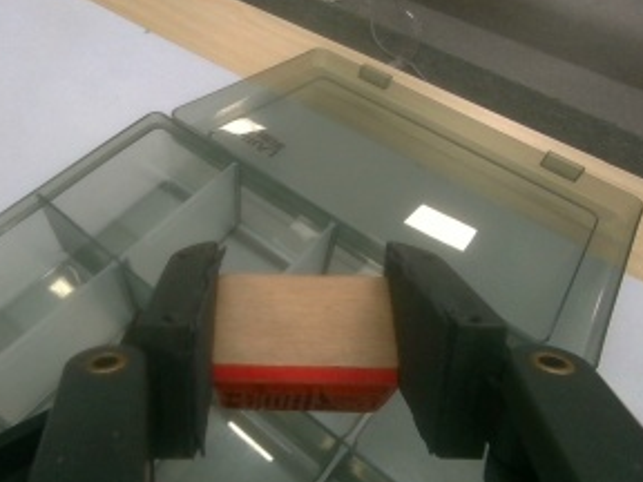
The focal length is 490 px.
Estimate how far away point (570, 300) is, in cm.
21.4
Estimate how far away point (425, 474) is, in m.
0.17
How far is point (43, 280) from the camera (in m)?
0.21
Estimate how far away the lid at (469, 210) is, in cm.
24.5
